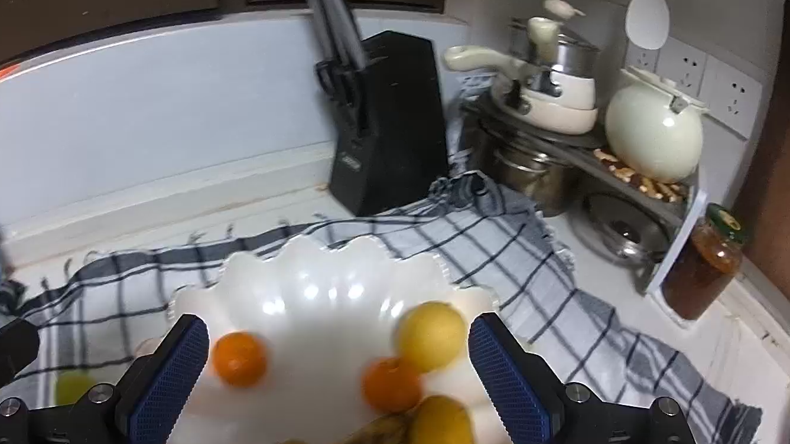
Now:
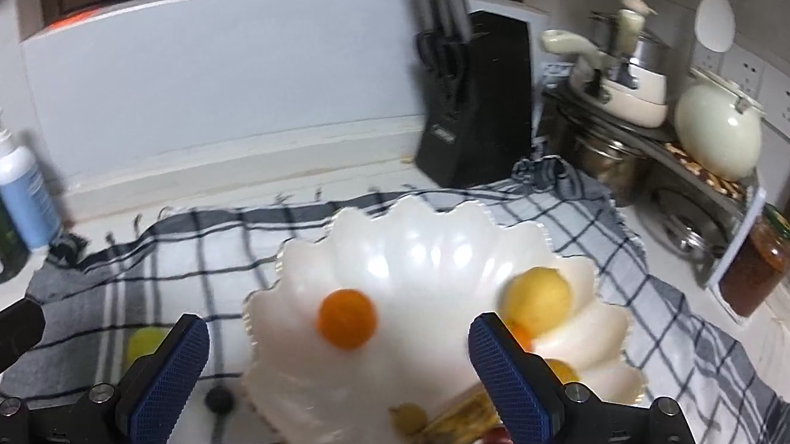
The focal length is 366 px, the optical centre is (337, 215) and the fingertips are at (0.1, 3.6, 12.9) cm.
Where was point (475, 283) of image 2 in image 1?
[373, 317]
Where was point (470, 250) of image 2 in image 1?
[363, 287]
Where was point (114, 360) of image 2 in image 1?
[50, 400]
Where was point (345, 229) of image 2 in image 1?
[236, 273]
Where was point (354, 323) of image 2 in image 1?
[244, 364]
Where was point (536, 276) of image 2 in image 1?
[427, 312]
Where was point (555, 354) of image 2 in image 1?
[447, 390]
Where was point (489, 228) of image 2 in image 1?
[383, 262]
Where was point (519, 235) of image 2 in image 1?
[414, 268]
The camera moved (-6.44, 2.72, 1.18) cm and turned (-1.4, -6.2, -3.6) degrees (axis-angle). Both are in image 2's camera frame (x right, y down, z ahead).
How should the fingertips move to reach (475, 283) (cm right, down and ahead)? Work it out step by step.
Same point in image 1: (373, 317)
Lens distortion: too large to triangulate
Depth by eye ≈ 31.5 cm
Right of the camera ≈ 12.6 cm
Down from the camera ≈ 6.2 cm
From the fingertips = (right, down, depth) − fingertips = (12.6, 6.2, 31.5) − (0.1, 3.6, 12.9) = (12.5, 2.6, 18.6) cm
Between the fingers? no
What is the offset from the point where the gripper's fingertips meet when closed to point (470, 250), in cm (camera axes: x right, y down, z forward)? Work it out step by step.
Same point in image 1: (363, 287)
Lens distortion: too large to triangulate
Depth by eye ≈ 32.0 cm
Right of the camera ≈ 12.2 cm
Down from the camera ≈ 3.2 cm
From the fingertips = (right, down, depth) − fingertips = (12.2, 3.2, 32.0) − (0.1, 3.6, 12.9) = (12.1, -0.4, 19.1) cm
Between the fingers? no
